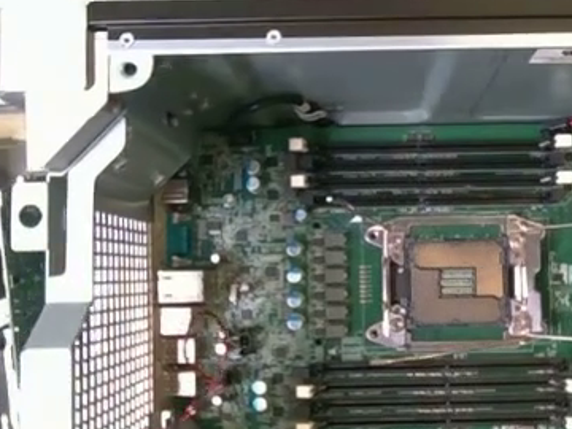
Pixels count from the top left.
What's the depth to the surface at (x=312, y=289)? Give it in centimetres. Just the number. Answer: 36.1
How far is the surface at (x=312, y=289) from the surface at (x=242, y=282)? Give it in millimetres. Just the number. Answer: 41
